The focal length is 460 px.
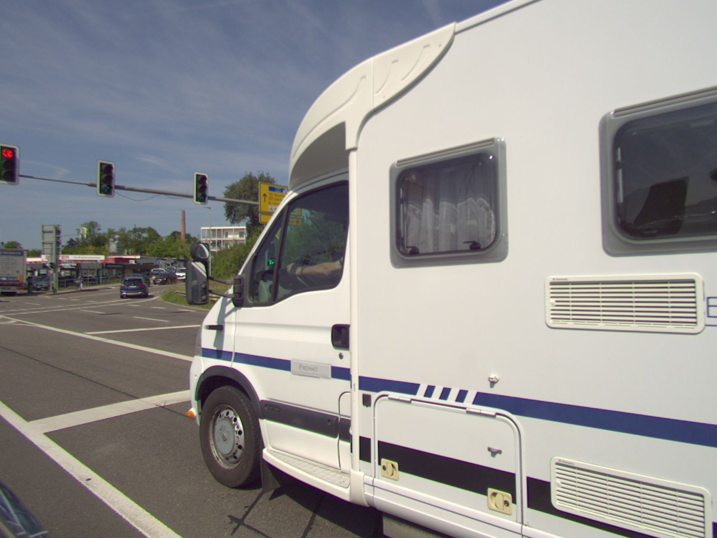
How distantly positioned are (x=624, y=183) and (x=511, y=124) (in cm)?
50

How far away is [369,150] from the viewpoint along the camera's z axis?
2591 mm

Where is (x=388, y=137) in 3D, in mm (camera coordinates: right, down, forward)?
(139, -577, 2058)

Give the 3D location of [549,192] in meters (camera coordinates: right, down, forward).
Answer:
(0.71, -0.28, 1.68)

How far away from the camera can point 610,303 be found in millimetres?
1570

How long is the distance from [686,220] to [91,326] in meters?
17.0

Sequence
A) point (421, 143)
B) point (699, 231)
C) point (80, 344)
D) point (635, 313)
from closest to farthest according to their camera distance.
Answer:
point (699, 231), point (635, 313), point (421, 143), point (80, 344)

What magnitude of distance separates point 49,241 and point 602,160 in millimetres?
51049

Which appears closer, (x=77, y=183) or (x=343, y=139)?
(x=343, y=139)

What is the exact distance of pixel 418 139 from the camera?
197 centimetres

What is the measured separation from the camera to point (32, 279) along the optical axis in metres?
45.0

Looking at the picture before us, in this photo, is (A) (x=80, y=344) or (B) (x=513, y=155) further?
(A) (x=80, y=344)

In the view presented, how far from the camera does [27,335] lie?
12.1m

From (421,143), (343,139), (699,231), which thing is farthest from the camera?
(343,139)

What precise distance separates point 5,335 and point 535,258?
48.0 ft

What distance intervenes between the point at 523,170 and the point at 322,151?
4.26 ft

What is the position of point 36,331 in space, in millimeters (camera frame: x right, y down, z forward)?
(-9241, 1747, 13200)

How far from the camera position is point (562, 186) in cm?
167

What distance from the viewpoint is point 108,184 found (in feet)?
58.4

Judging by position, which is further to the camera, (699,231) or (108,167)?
(108,167)

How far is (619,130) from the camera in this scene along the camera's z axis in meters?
1.52

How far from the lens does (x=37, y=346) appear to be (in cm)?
994

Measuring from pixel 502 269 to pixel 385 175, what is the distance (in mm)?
670
